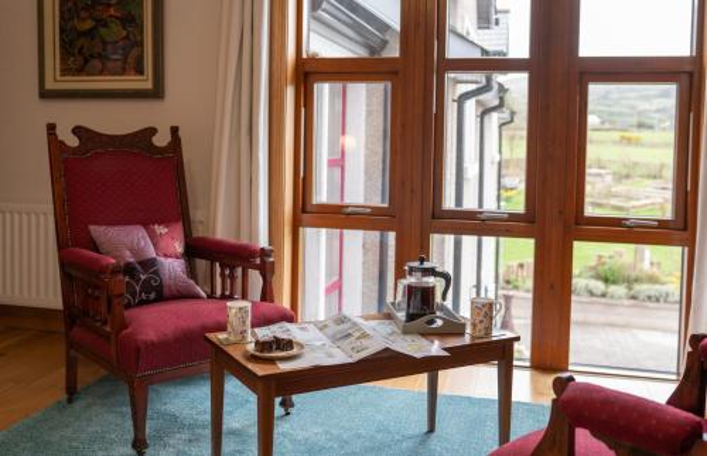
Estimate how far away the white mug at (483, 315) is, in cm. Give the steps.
Opposite edges: (485, 297), (485, 338)
Real size ≈ 12.8 cm
Apparent size = 338 - 297 = 41 px
Focal length ≈ 780 px
Depth = focal length · real size / apparent size = 780 · 12.8 / 41 = 243.5 cm
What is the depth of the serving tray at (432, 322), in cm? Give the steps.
Opposite edges: (390, 317), (465, 319)
Real size ≈ 23.8 cm
Apparent size = √((465 - 390)² + (319 - 317)²) = 75 px
Depth = focal length · real size / apparent size = 780 · 23.8 / 75 = 247.5 cm
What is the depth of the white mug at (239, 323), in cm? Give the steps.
Opposite edges: (239, 299), (239, 341)
Real size ≈ 12.7 cm
Apparent size = 341 - 299 = 42 px
Depth = focal length · real size / apparent size = 780 · 12.7 / 42 = 235.9 cm
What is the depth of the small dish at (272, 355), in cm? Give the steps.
Opposite edges: (246, 352), (303, 350)
Real size ≈ 16.1 cm
Apparent size = √((303 - 246)² + (352 - 350)²) = 57 px
Depth = focal length · real size / apparent size = 780 · 16.1 / 57 = 220.3 cm
